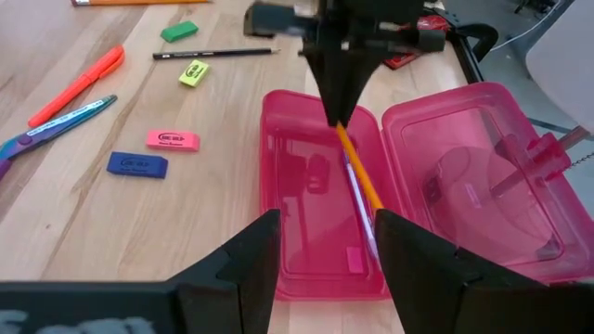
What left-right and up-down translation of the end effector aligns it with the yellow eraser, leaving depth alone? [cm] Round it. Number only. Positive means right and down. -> [-14, -4]
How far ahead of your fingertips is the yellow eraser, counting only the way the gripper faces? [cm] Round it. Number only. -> 29
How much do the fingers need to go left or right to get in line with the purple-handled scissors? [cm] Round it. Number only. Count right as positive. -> -25
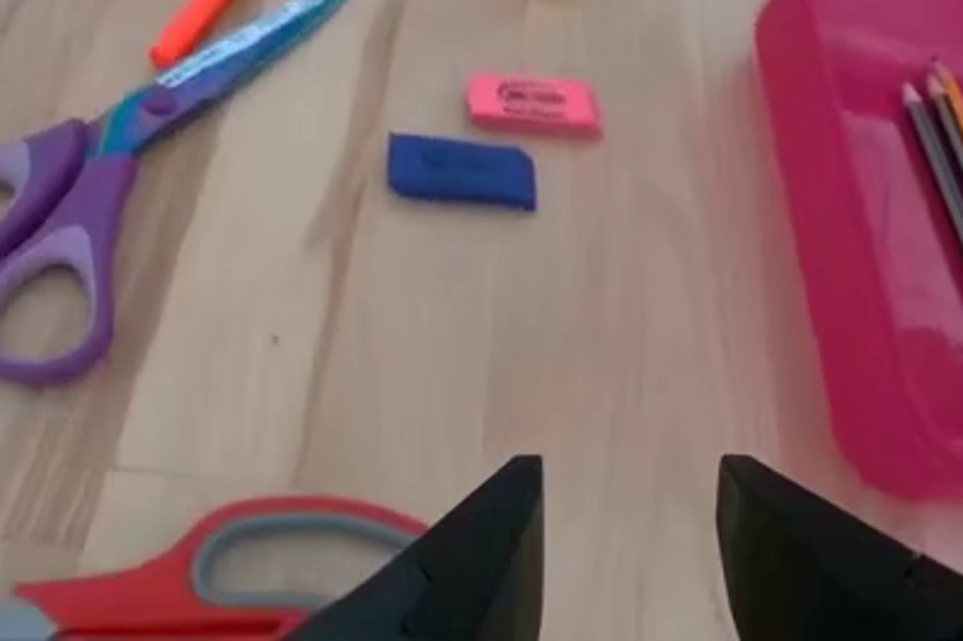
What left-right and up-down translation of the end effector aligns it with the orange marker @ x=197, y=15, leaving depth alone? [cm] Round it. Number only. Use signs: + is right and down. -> [-13, -7]
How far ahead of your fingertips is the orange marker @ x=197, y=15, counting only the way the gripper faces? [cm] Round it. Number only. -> 19
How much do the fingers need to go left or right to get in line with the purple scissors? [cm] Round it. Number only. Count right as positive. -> -15
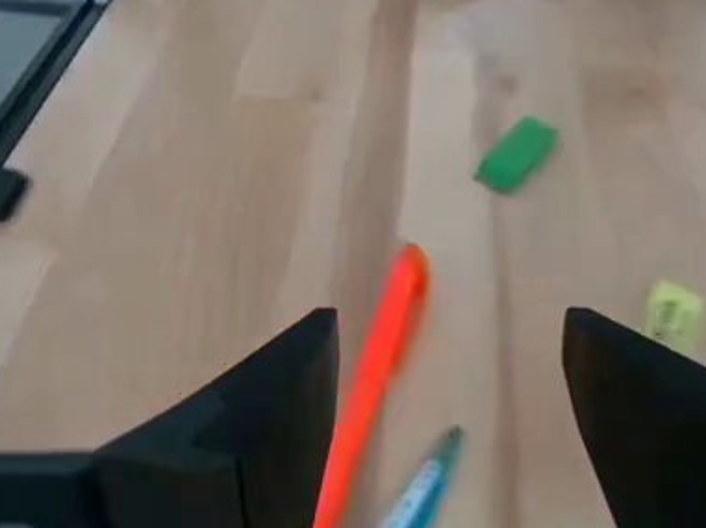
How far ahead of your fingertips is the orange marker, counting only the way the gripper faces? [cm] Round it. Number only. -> 12
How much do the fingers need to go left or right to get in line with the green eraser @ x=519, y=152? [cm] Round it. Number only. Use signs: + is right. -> 5
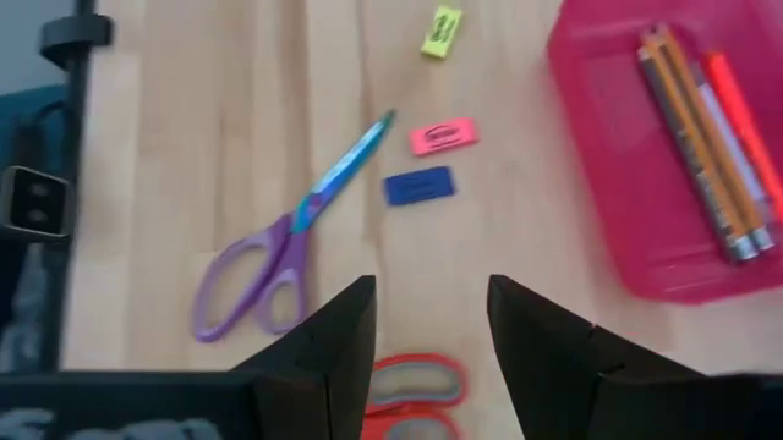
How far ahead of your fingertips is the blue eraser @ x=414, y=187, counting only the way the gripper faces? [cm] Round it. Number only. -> 18
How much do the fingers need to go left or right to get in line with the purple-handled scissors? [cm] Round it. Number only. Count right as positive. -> -9
